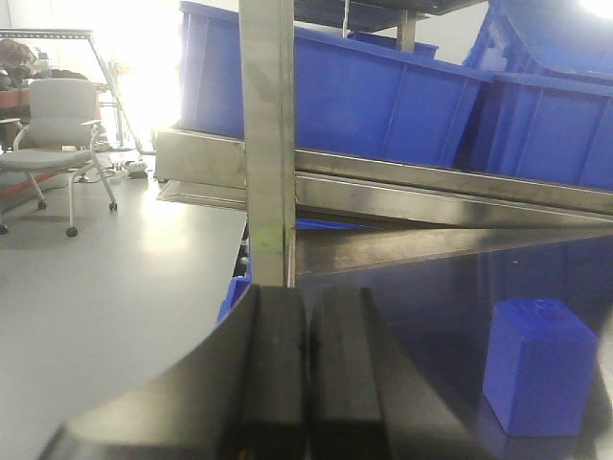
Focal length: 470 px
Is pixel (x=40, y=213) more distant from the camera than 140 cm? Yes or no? yes
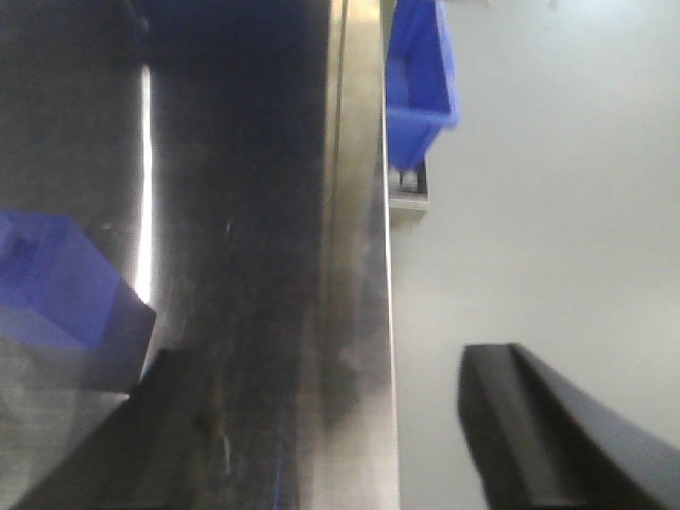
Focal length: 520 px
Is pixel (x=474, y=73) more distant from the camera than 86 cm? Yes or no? yes
